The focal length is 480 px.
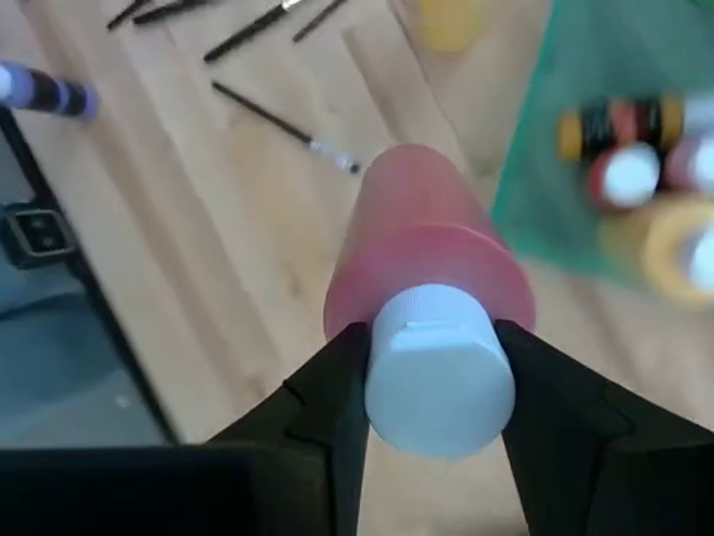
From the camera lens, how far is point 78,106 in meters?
0.44

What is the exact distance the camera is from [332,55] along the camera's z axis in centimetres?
38.7

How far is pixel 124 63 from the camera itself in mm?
445

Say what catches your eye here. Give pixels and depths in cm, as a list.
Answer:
- pink bottle (420, 291): 10.4 cm

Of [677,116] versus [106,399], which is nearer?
[677,116]

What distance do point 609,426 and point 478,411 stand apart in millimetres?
28

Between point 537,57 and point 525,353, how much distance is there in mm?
321

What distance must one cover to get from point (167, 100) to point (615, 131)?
366 millimetres

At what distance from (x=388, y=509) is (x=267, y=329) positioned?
19.3 centimetres

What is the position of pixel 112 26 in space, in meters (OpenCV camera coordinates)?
(-0.216, -0.215, 0.443)

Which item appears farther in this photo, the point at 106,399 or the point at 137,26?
the point at 106,399

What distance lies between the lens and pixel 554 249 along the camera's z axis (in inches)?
13.98

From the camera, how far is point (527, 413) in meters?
0.08

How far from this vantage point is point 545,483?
0.08 m

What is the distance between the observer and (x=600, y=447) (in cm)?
6.0

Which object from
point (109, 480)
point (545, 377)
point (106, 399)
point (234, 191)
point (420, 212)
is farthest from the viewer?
point (106, 399)

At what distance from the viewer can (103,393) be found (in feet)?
1.64

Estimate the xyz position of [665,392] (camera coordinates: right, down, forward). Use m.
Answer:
(0.232, 0.094, 0.345)
